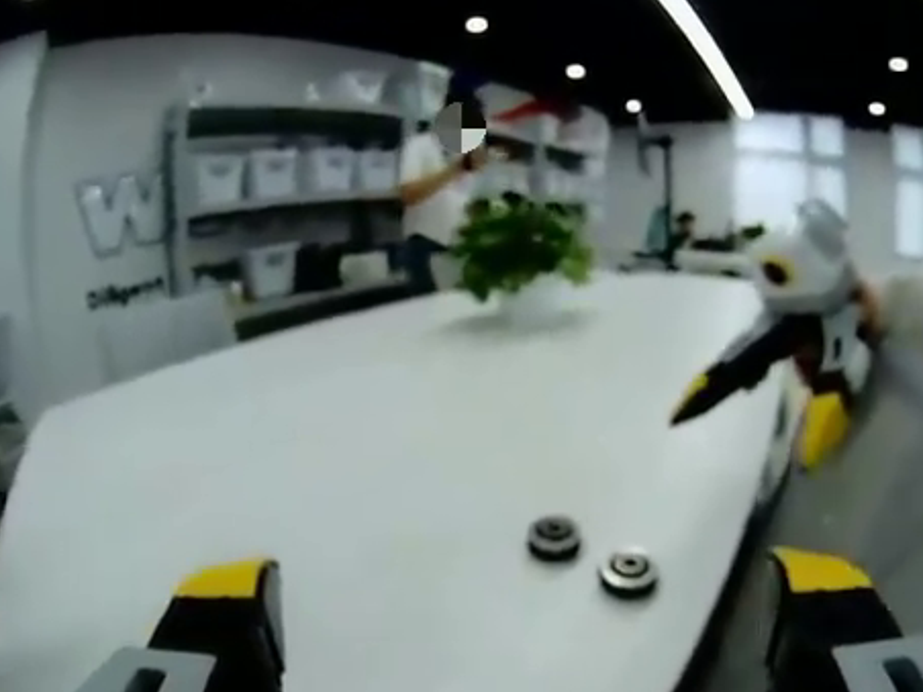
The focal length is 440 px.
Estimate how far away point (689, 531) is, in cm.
32.8
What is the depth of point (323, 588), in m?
0.277
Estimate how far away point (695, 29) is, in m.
2.422
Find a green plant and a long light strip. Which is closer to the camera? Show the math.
Green plant: at (517, 237), depth ≈ 93.0 cm
Long light strip: at (674, 3), depth ≈ 208.7 cm
Comparison: 93.0 < 208.7
Answer: green plant
